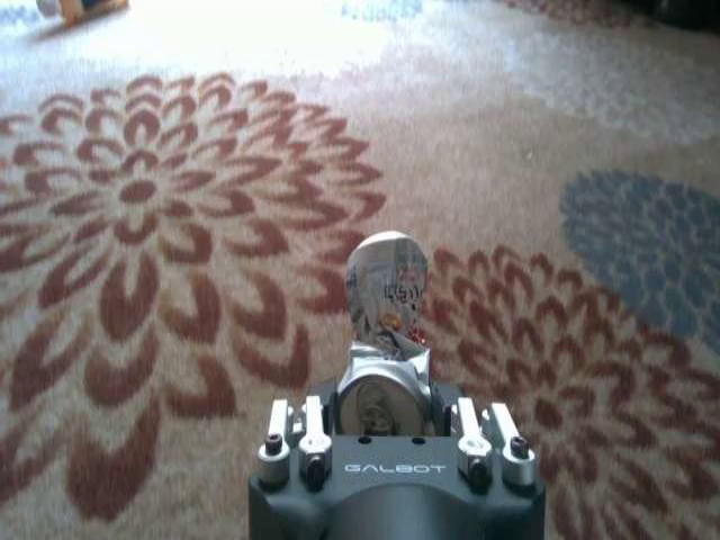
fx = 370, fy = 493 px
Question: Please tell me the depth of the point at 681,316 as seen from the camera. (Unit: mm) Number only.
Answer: 339

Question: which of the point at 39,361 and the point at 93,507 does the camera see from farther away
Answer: point at 39,361

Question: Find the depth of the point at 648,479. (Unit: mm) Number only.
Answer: 248

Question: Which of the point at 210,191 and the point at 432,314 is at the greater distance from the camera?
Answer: point at 210,191

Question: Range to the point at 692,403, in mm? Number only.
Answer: 285

